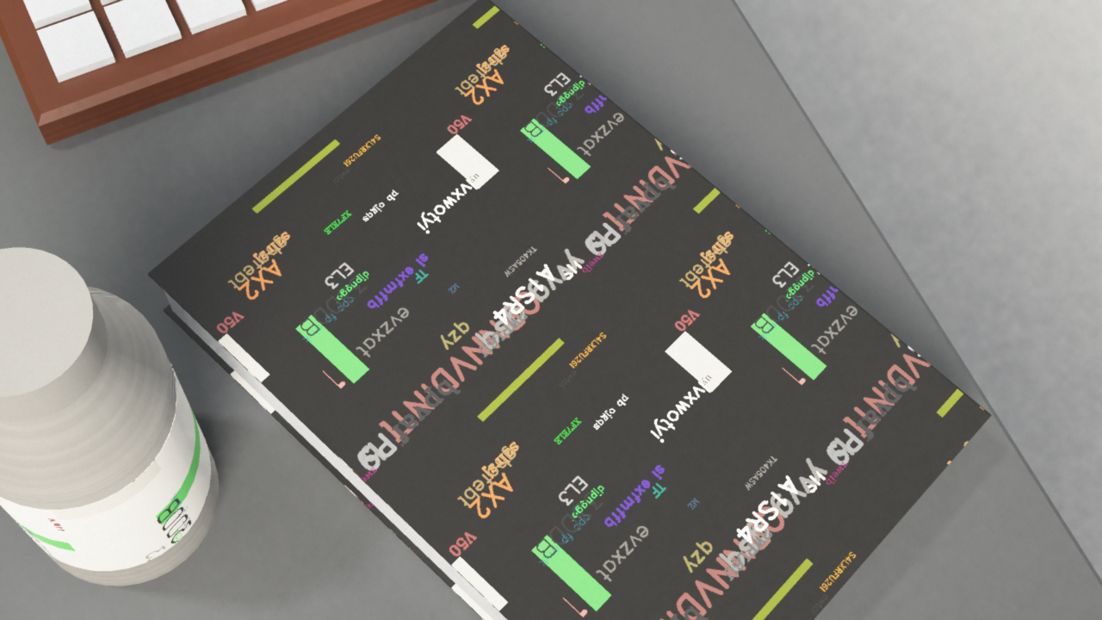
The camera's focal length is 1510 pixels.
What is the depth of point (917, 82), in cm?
86.5
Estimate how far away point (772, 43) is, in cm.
101.9
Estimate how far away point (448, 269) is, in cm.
38.1
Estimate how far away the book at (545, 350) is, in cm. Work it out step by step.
Physical size ≈ 17.6 cm
Endpoints: (306, 142), (831, 599)
Size in pixels = sqrt((831 - 306)^2 + (599 - 142)^2) = 696 px
Depth = focal length * physical size / size in pixels = 1510 * 17.6 / 696 = 38.2 cm
